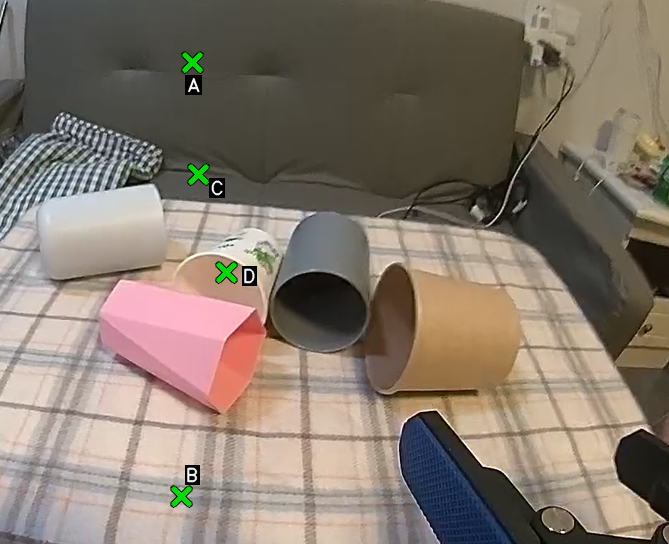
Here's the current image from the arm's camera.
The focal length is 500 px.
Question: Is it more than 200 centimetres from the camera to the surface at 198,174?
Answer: no

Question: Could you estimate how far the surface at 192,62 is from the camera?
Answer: about 96.3 centimetres

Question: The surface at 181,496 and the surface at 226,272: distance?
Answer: about 14.7 centimetres

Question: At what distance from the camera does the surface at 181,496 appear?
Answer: about 24.2 centimetres

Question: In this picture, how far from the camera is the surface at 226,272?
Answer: about 32.4 centimetres

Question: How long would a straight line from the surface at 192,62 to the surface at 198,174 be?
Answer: about 24.7 centimetres

